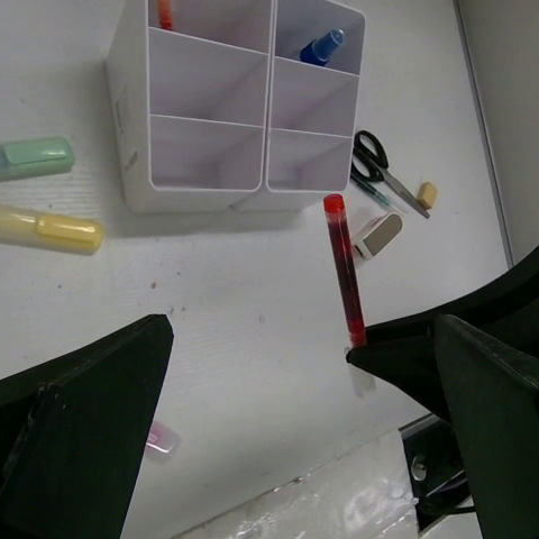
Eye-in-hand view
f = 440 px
### Operator check: the red pen @ (334, 204) left or right of TCP?
Easy: right.

### Is the gripper currently to the right of the scissors @ (376, 163), so that it must move left? (Y/N)
N

### How far off is the red pen @ (334, 204) from whoever took this picture?
19.4 centimetres.

### After a 90 centimetres push forward along its pointing axis, is the end effector still shy of the scissors @ (376, 163)? (Y/N)
N

